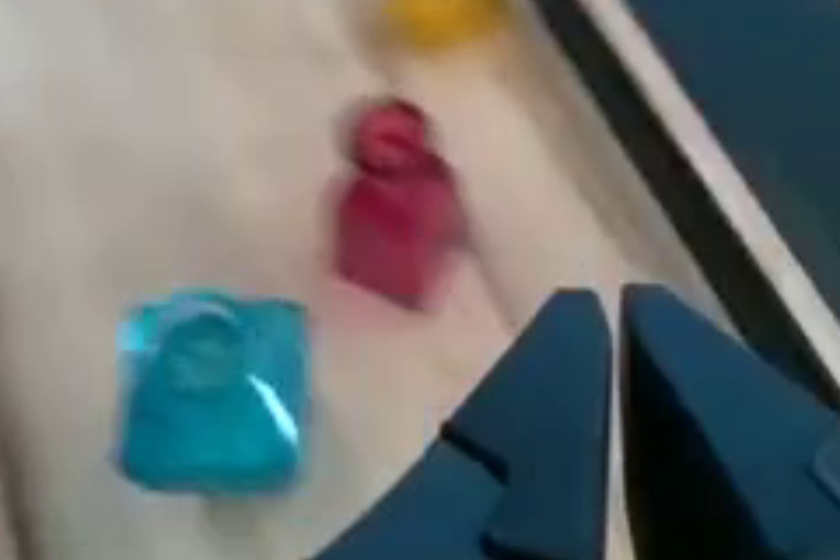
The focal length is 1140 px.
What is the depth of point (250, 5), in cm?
61.6
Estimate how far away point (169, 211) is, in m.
0.554
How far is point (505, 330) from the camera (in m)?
0.531
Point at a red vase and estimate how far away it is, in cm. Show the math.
Location: (397, 229)
Endpoints: (337, 204), (456, 204)
Span in pixels = 456 - 337 = 119 px
Physical span ~ 5.1 cm
Distance from the camera = focal length * physical span / span in pixels = 1140 * 5.1 / 119 = 48.9 cm
